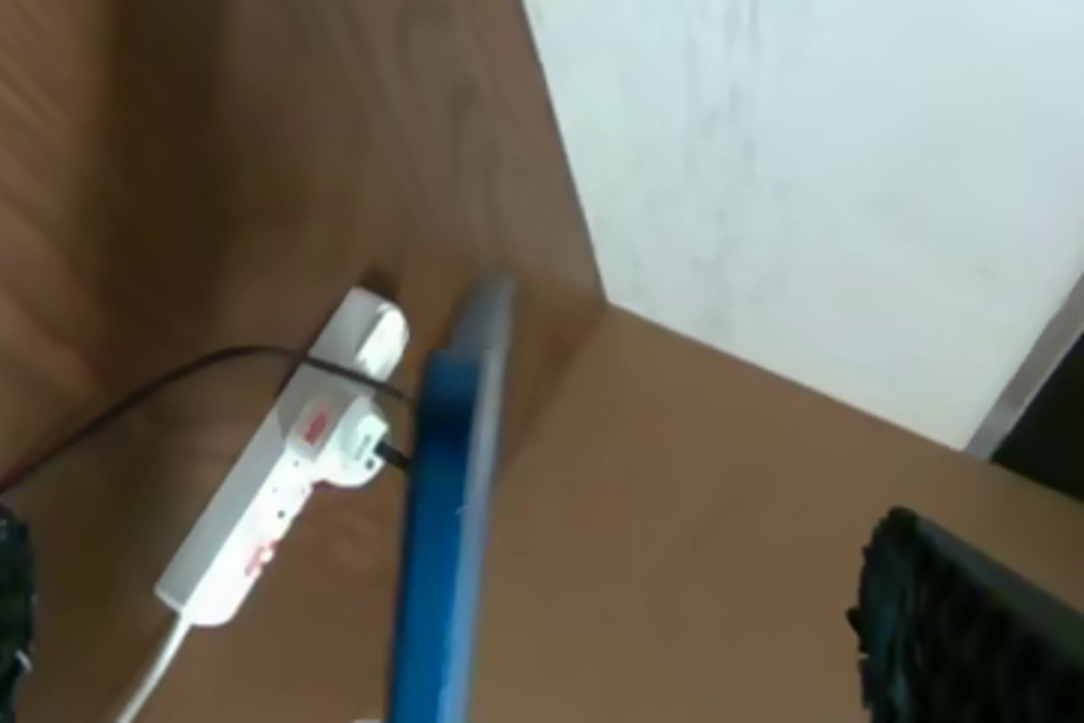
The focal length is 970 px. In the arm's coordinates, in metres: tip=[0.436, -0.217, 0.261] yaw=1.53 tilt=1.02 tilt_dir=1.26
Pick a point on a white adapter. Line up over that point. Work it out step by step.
White adapter: at (321, 431)
Spot straight below the gripper: left of the image
Error right in the image ~ 0.197 m
Error up in the image ~ -0.332 m
Image right, in the arm's axes = (cos(yaw), sin(yaw)) = (cos(1.53), sin(1.53)) = (0.041, 0.999)
Image up, in the arm's axes = (-sin(yaw), cos(yaw)) = (-0.999, 0.041)
Move = error right * image right + error up * image up = 0.197 * (0.041, 0.999) + (-0.332) * (-0.999, 0.041) = (0.340, 0.183) m
Goal = tip + move = (0.436, -0.217) + (0.340, 0.183) = (0.776, -0.034) m
Distance to move = sqrt(0.340**2 + 0.183**2) = 0.386 m
Lined up already (within 0.02 m)? 0.386 >= 0.02, so no
